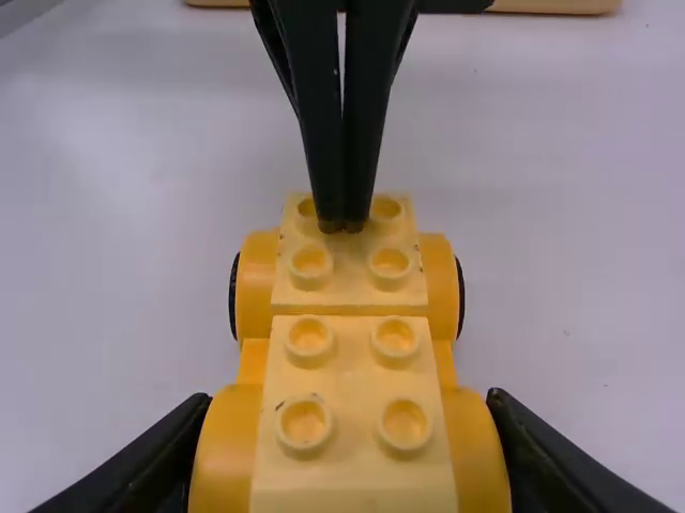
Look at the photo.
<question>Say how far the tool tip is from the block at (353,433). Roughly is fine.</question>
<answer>Approximately 3cm</answer>
